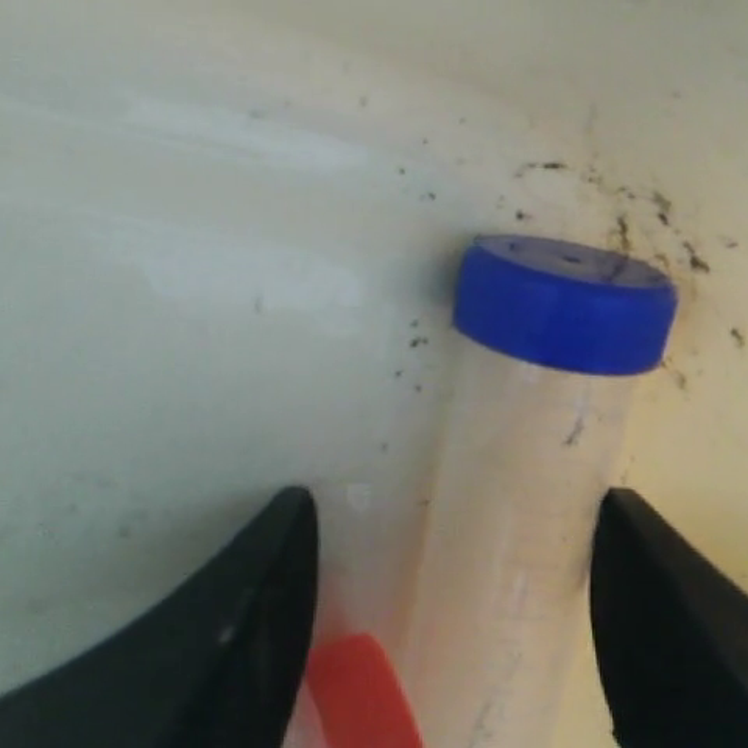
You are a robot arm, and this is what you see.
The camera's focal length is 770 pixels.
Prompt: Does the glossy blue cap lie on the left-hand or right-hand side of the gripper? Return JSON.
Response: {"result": "right"}

